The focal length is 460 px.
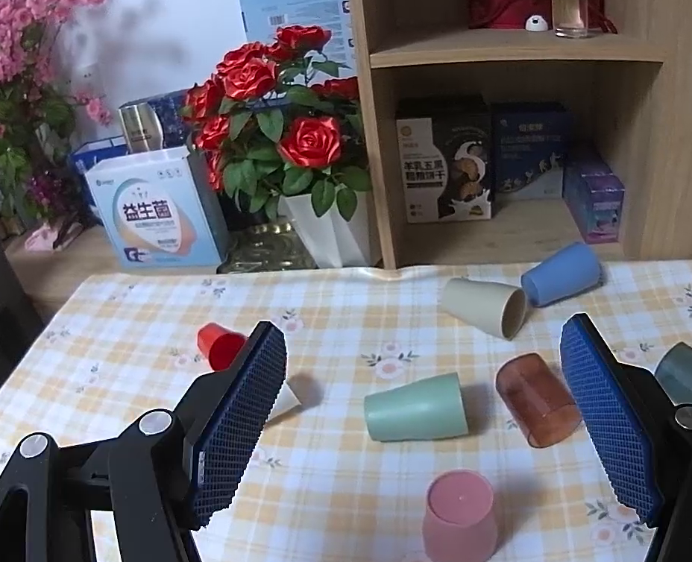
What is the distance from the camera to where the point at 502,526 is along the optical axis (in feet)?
1.267

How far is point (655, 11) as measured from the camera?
0.438 metres

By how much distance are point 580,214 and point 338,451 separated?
61.1 centimetres

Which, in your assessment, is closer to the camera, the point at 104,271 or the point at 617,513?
the point at 617,513

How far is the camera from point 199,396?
9.1 centimetres

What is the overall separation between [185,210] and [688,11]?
0.900 metres

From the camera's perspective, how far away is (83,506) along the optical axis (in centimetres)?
7.4

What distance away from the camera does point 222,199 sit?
938 millimetres

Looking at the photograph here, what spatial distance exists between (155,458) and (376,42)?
62.6 cm

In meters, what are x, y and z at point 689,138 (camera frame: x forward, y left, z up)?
(0.504, -0.490, 0.193)

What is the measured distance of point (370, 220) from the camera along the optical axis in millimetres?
738

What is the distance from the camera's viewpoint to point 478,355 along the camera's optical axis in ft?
1.886

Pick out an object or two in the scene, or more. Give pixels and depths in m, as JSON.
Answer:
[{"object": "rose pot", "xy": [326, 230], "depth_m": 0.719}, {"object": "wooden shelf", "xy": [502, 48], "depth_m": 0.497}, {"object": "checked table", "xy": [345, 554], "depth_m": 0.395}, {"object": "pink cup", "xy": [458, 519], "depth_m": 0.309}]

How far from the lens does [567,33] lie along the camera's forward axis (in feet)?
1.732

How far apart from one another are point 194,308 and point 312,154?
1.186 feet

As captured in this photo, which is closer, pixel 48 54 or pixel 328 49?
pixel 328 49

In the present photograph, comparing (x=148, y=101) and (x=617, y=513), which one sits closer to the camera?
(x=617, y=513)

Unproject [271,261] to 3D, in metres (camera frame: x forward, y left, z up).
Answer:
(0.892, 0.145, 0.035)
